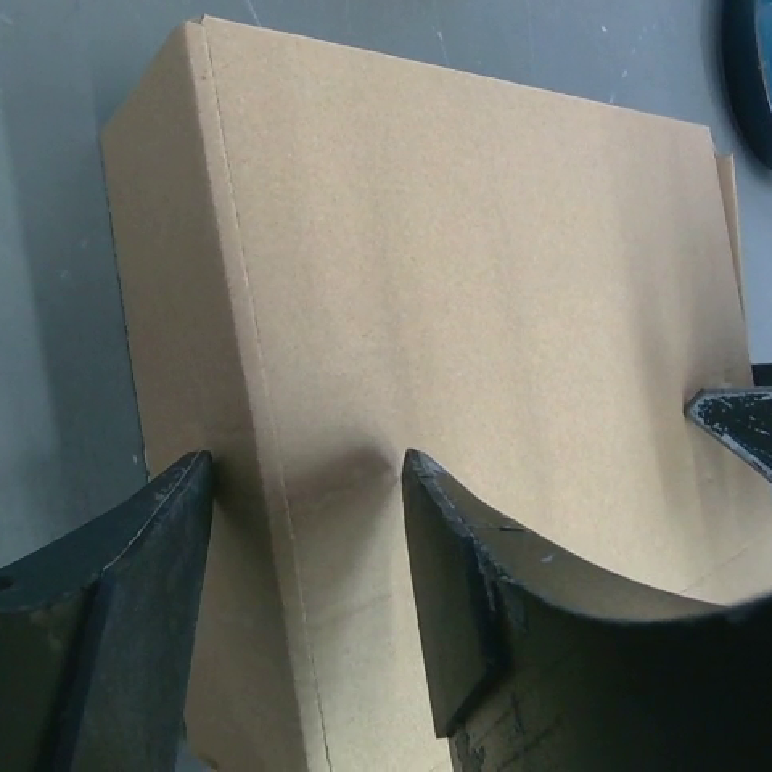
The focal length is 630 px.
> Is the gripper lined up with the box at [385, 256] to within 5 centimetres? Yes or no?
Yes.
> Suppose you drive the end effector forward by 10 centimetres. Would you still come up short of the box? Yes or no?
No.
